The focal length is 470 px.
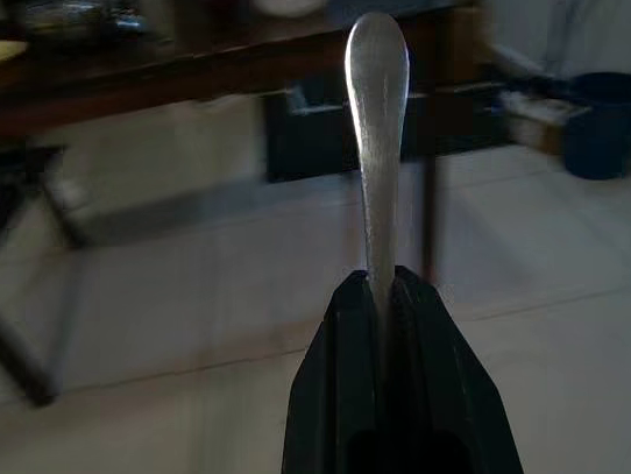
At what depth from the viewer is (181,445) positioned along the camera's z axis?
92.4 cm

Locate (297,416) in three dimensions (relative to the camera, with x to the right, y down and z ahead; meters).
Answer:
(-0.003, 0.027, 0.073)

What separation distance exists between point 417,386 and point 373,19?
0.085 metres

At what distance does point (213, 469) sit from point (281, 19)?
2.675 ft

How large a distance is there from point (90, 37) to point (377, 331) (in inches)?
35.24

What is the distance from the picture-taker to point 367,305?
0.294 ft

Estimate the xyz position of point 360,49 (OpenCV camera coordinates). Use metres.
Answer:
(0.011, -0.044, 0.111)

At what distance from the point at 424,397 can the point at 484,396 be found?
0.010 m

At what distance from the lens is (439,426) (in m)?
0.067

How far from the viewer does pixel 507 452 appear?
2.65 inches

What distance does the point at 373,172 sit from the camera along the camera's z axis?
0.335ft

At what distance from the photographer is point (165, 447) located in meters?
0.926

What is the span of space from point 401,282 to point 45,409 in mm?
1170

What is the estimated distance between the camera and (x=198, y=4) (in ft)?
3.287

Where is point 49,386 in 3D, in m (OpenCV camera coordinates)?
(-0.570, 0.319, 1.044)

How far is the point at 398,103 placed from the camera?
0.109 m

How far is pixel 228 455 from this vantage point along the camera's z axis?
2.947 feet

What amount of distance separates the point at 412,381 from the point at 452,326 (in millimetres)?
16
